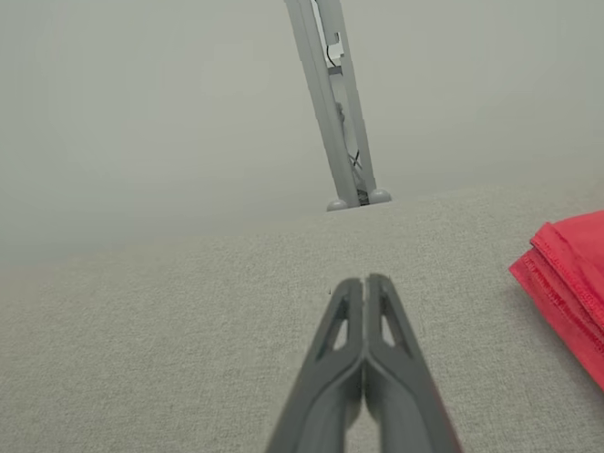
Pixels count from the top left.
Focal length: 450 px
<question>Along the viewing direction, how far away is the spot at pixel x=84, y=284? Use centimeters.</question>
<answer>48.8</answer>
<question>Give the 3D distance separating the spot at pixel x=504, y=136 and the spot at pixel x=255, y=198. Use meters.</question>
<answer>0.436</answer>
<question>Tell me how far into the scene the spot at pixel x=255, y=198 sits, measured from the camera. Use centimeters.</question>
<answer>81.3</answer>
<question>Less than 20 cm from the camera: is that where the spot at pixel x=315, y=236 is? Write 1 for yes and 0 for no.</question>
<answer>0</answer>
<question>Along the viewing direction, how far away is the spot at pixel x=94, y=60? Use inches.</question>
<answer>29.0</answer>
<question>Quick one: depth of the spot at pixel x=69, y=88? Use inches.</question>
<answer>30.0</answer>
